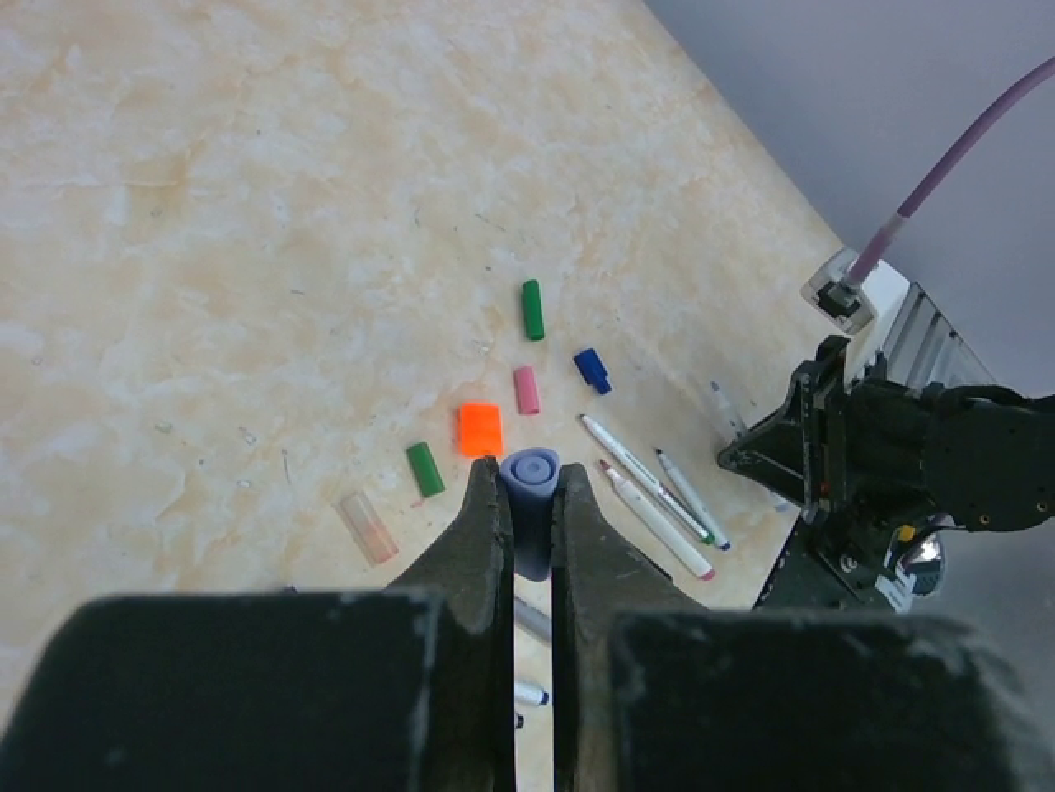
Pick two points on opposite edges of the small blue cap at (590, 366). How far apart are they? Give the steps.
True span ≈ 3.3 cm
Edges: (582, 351), (605, 393)
Apparent span = √((605 − 582)² + (393 − 351)²) = 48 px
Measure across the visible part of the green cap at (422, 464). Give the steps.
True span ≈ 3.0 cm
Edges: (415, 444), (434, 493)
Apparent span = √((434 − 415)² + (493 − 444)²) = 53 px
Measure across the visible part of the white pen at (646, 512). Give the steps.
True span ≈ 10.8 cm
Edges: (602, 468), (711, 578)
Apparent span = √((711 − 602)² + (578 − 468)²) = 155 px
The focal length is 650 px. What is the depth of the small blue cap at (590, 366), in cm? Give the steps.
Depth = focal length × true span ÷ apparent span = 650 × 3.3 ÷ 48 = 44.7 cm
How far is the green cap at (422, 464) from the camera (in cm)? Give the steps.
Depth = focal length × true span ÷ apparent span = 650 × 3.0 ÷ 53 = 36.8 cm
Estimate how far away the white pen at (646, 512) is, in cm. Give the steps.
Depth = focal length × true span ÷ apparent span = 650 × 10.8 ÷ 155 = 45.3 cm
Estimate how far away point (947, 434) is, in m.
0.304
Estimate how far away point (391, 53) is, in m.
0.474
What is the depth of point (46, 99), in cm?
34.2
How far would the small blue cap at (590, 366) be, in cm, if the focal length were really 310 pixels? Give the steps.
Depth = focal length × true span ÷ apparent span = 310 × 3.3 ÷ 48 = 21.3 cm
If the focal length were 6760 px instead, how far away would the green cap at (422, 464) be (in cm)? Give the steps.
Depth = focal length × true span ÷ apparent span = 6760 × 3.0 ÷ 53 = 382.6 cm
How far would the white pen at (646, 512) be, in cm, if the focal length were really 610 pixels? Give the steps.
Depth = focal length × true span ÷ apparent span = 610 × 10.8 ÷ 155 = 42.5 cm
